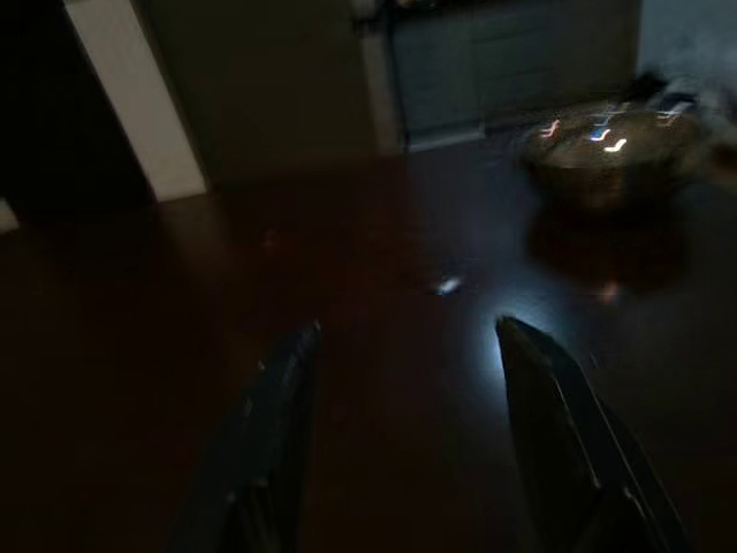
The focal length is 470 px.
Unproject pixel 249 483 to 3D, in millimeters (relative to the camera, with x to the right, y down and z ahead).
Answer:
(-17, 29, 65)

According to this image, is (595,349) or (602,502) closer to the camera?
(602,502)

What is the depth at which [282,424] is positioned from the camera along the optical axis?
0.247 ft

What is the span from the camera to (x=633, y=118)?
0.41 m

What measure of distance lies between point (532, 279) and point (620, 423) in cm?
27.8

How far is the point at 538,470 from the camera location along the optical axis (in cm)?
8.3

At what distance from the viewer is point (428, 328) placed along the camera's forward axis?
31.8cm

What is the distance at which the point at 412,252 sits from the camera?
413 millimetres

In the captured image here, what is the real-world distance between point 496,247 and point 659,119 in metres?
0.18

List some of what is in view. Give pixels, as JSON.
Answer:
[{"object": "bowl", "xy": [610, 161]}]

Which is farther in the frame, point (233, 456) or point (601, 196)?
point (601, 196)

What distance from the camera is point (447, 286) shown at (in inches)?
14.07

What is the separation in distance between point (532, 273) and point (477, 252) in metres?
0.06

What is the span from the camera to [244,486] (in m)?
0.07

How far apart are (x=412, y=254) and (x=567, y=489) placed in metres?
0.34

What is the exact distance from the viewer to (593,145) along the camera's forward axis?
16.76 inches

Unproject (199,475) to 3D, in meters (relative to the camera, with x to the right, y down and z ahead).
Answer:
(-0.025, 0.030, 0.068)
